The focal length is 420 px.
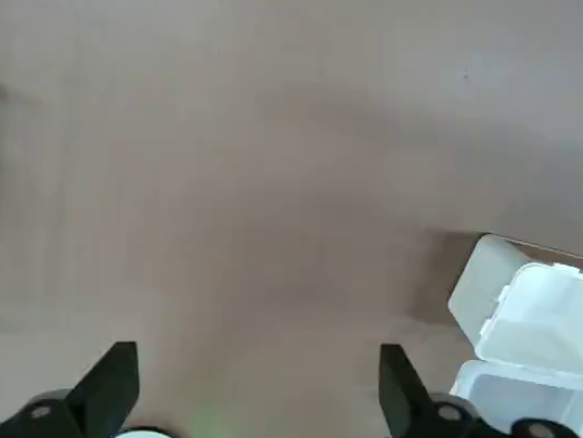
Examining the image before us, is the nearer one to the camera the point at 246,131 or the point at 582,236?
the point at 246,131

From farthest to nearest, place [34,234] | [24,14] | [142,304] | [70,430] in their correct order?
[142,304] > [34,234] > [24,14] > [70,430]

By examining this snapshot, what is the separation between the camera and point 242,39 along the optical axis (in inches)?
18.58

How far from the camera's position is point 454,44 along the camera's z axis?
499mm

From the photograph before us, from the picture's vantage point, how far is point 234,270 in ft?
1.918

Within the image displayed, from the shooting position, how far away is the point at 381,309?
0.636 metres

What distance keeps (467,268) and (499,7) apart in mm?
342

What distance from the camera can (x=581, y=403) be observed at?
2.066 feet

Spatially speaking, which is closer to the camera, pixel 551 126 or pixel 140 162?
pixel 140 162

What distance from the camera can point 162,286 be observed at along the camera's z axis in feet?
1.911

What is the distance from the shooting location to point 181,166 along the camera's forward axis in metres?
0.520

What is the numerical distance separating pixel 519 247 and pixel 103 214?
0.555 m

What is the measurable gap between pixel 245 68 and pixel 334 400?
53.5cm

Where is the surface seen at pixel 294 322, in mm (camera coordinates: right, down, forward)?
(4, 154, 629)

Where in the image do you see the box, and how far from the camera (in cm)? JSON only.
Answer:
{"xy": [543, 316], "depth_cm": 66.3}

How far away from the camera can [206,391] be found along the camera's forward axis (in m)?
0.663

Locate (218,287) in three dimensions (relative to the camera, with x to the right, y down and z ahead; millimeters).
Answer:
(-103, 97, 593)

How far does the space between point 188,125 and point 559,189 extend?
1.676ft
